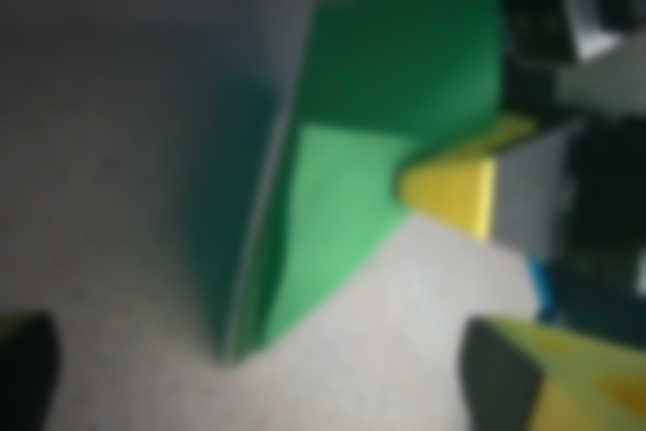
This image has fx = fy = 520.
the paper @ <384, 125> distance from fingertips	153 mm
